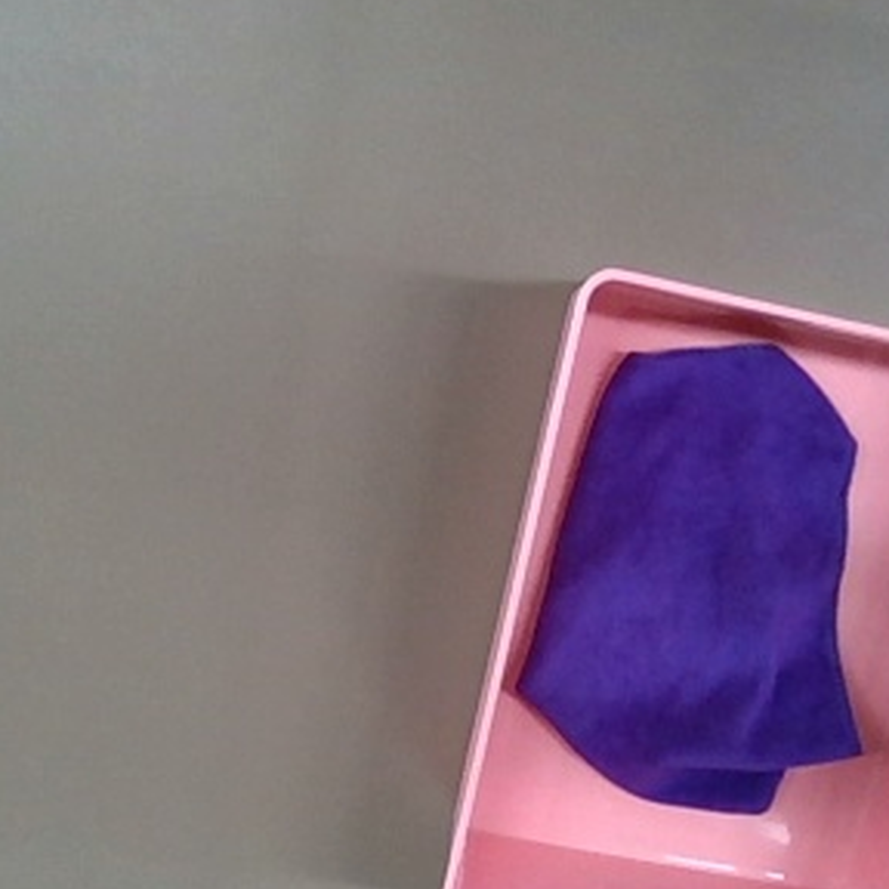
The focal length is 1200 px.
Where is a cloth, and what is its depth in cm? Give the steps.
Location: (702, 578)
Edge pixels: (684, 351), (689, 807)
Span in the image = √((689 − 684)² + (807 − 351)²) = 456 px
True span ≈ 24.0 cm
Distance from the camera = focal length × true span ÷ span in the image = 1200 × 24.0 ÷ 456 = 63.2 cm
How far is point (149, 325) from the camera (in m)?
0.59
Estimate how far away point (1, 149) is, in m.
0.57
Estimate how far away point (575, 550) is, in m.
0.61
